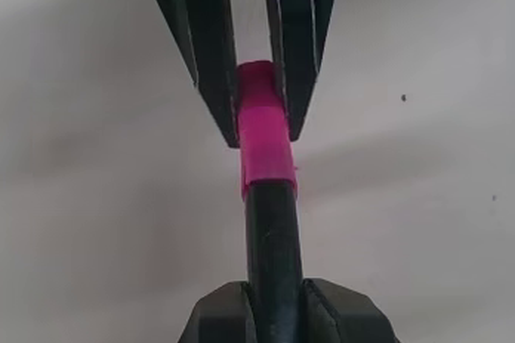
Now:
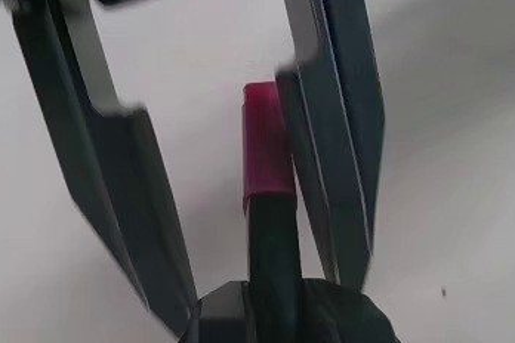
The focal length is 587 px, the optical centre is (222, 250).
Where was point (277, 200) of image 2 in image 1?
on the gripper
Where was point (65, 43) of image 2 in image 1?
moved
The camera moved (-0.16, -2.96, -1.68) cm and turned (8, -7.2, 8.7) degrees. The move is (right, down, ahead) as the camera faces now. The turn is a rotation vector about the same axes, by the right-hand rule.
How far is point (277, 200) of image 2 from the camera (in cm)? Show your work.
In image 1: it moves with the camera, so can't triangulate
Depth by eye ≈ 9.7 cm
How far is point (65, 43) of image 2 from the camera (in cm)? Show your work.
In image 1: it moved, so can't triangulate
Depth by eye ≈ 10.4 cm
